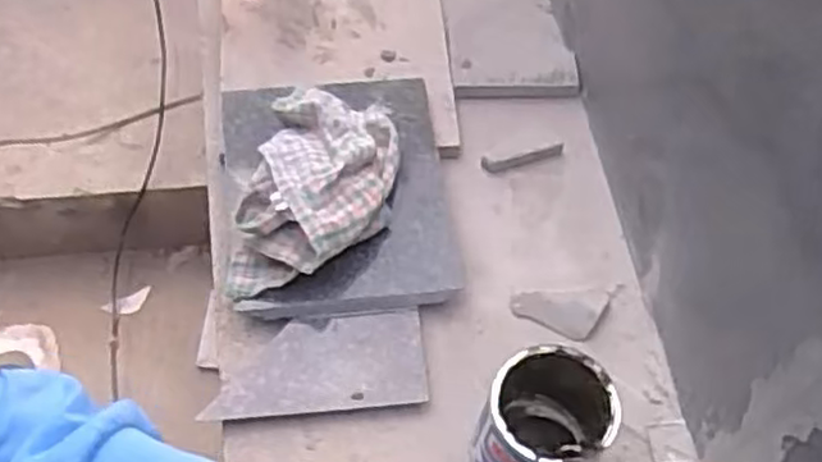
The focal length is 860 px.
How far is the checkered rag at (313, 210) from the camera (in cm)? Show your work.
Opposite edges: (300, 87), (247, 307)
Actual span ≈ 21.9 cm
Span in the image = √((300 − 247)² + (307 − 87)²) = 226 px
Distance from the camera = focal length × actual span / span in the image = 860 × 21.9 / 226 = 83.3 cm
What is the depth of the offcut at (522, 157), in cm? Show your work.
Opposite edges: (480, 166), (564, 151)
Actual span ≈ 9.1 cm
Span in the image = √((564 − 480)² + (166 − 151)²) = 85 px
Distance from the camera = focal length × actual span / span in the image = 860 × 9.1 / 85 = 92.1 cm
